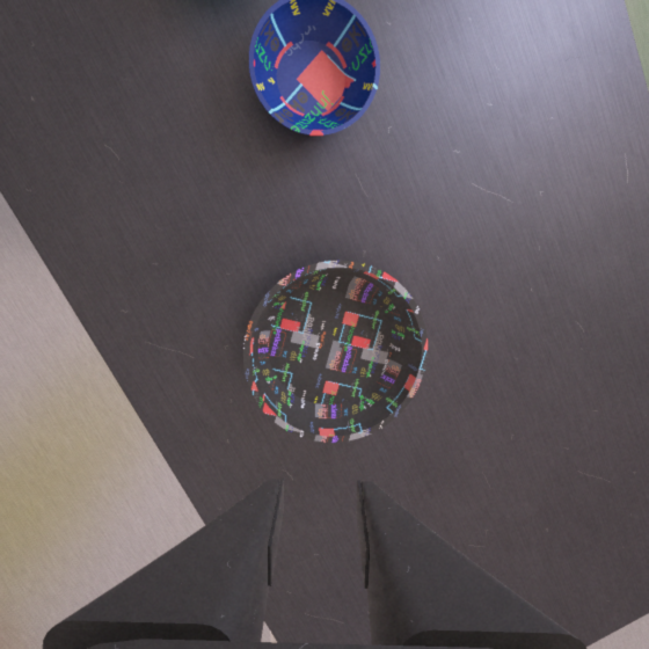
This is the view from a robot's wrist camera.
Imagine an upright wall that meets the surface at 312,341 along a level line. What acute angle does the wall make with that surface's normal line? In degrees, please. 0
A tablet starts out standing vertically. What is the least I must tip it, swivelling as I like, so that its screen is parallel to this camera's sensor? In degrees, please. 76
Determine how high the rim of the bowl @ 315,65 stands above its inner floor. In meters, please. 0.03
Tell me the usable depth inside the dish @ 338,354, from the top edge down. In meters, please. 0.03
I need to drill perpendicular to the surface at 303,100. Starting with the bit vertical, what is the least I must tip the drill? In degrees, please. 0
